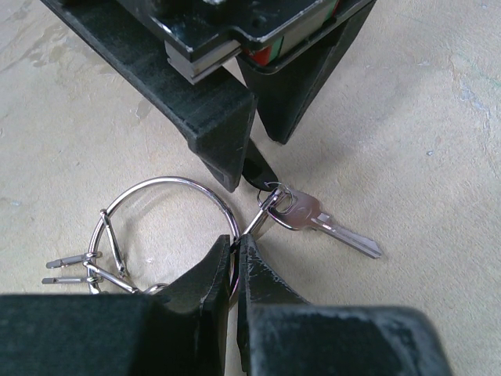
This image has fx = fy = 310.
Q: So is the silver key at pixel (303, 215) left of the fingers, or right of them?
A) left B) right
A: B
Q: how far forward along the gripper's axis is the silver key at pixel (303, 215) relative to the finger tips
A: 0.3 in
